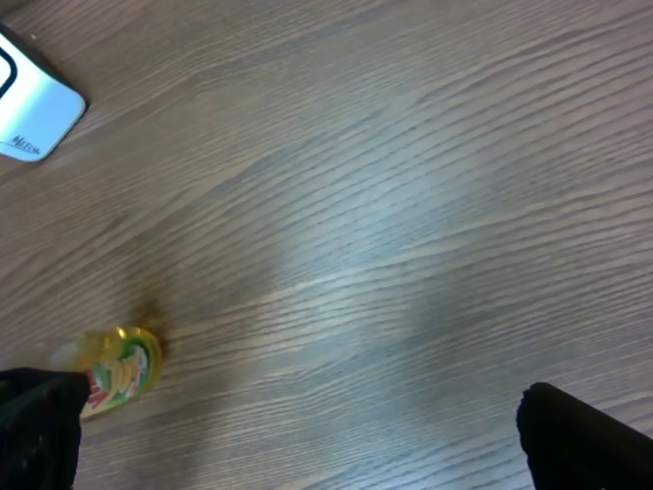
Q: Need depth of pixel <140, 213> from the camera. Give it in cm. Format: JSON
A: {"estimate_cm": 42}
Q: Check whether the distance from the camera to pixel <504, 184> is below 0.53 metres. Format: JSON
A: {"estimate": true}
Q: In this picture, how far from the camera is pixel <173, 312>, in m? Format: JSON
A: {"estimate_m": 0.41}
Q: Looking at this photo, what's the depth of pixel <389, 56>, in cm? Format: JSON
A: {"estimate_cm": 38}
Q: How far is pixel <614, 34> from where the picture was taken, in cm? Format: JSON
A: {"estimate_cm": 35}
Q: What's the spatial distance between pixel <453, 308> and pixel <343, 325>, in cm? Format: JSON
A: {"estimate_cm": 9}
